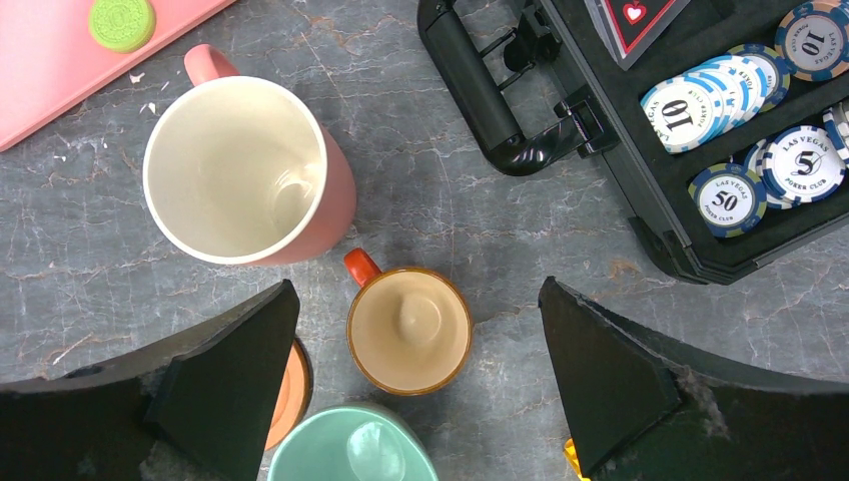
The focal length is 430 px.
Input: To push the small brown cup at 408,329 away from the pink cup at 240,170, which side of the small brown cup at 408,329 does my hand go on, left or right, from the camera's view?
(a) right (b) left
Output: (b)
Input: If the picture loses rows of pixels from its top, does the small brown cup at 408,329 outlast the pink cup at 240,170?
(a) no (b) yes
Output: (b)
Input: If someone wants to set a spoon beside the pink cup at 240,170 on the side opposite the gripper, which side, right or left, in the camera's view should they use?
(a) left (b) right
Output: (a)
